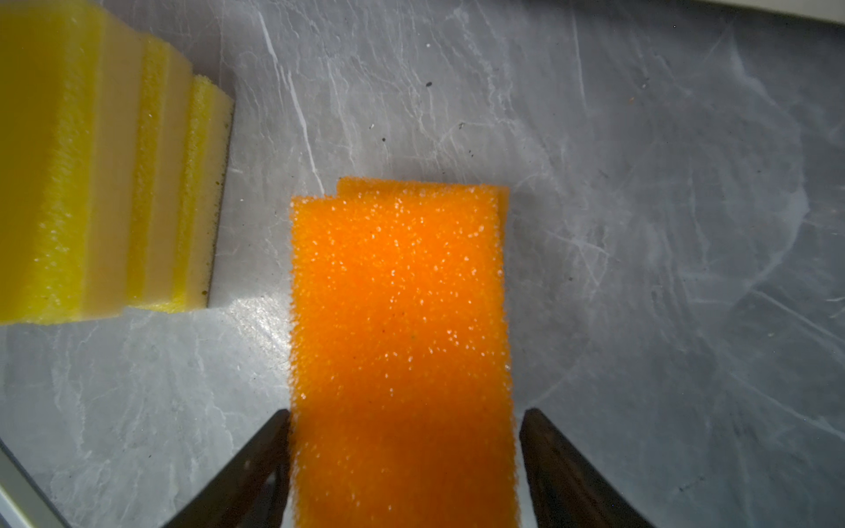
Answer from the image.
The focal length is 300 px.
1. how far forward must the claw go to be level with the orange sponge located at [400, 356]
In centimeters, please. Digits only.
0.6
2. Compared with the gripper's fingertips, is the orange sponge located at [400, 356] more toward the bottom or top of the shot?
top
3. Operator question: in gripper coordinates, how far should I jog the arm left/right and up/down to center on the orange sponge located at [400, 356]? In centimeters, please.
0.5 left / 2.2 up
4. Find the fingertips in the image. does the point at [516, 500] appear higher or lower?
lower
